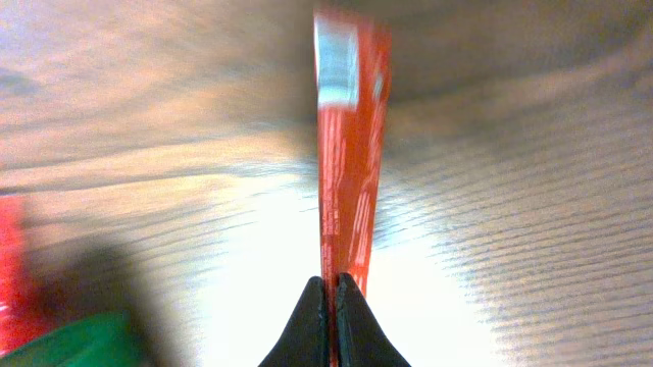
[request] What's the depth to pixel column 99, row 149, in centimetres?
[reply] Its depth is about 15.6 cm.
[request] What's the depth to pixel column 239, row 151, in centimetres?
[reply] Its depth is about 14.9 cm.
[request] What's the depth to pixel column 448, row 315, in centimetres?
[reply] Its depth is about 15.2 cm.
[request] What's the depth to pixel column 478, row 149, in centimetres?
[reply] Its depth is about 13.7 cm.
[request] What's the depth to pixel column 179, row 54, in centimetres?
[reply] Its depth is about 14.4 cm.
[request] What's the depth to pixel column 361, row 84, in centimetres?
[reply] Its depth is about 13.1 cm.
